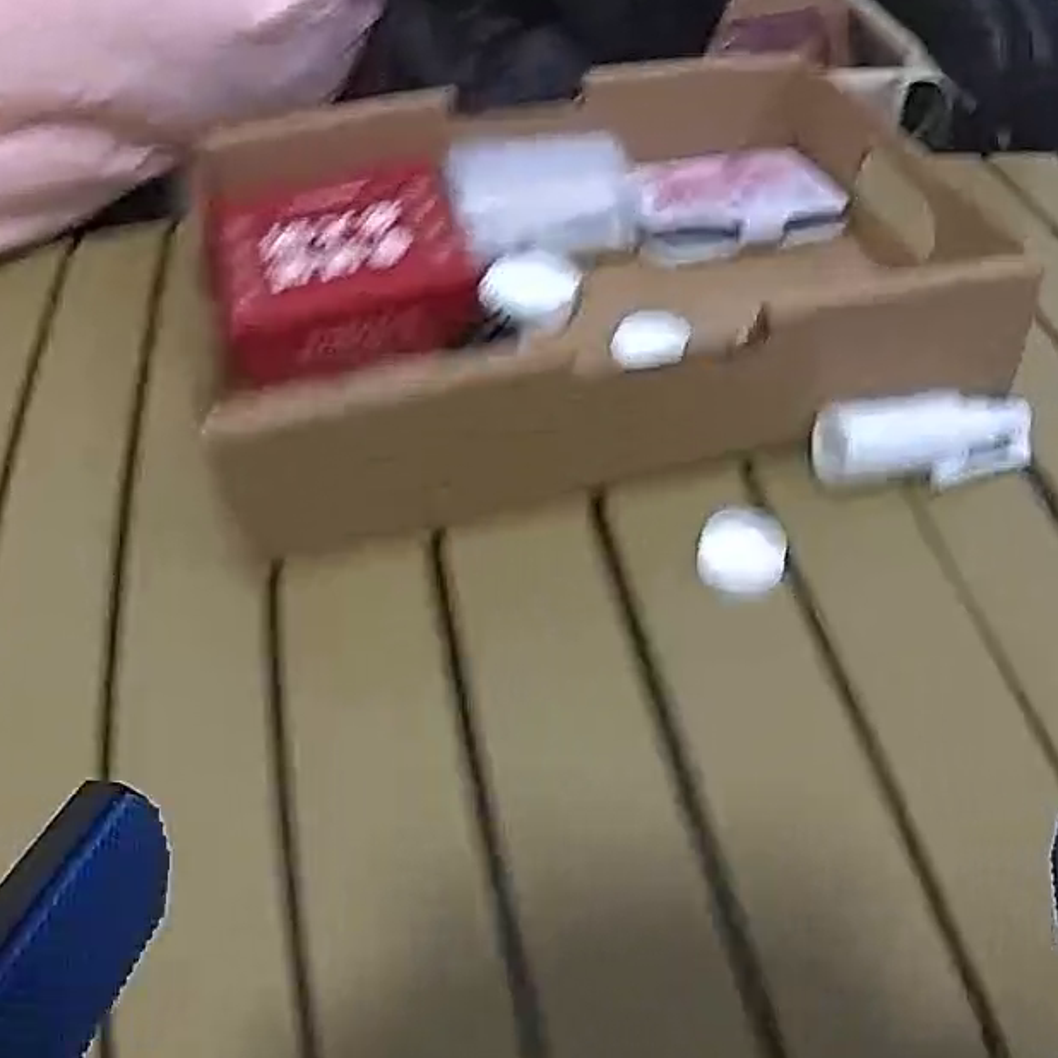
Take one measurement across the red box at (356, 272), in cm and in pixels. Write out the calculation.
True size ≈ 10.4 cm
Endpoints: (214, 300), (468, 250)
Size in the image = √((468 − 214)² + (300 − 250)²) = 259 px
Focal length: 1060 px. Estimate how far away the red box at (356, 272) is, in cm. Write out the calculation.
Depth = focal length × true size ÷ size in the image = 1060 × 10.4 ÷ 259 = 42.6 cm
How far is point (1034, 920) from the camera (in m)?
0.261
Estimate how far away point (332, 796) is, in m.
0.288
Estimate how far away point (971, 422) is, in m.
0.376
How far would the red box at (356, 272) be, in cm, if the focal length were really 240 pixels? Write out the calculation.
Depth = focal length × true size ÷ size in the image = 240 × 10.4 ÷ 259 = 9.6 cm
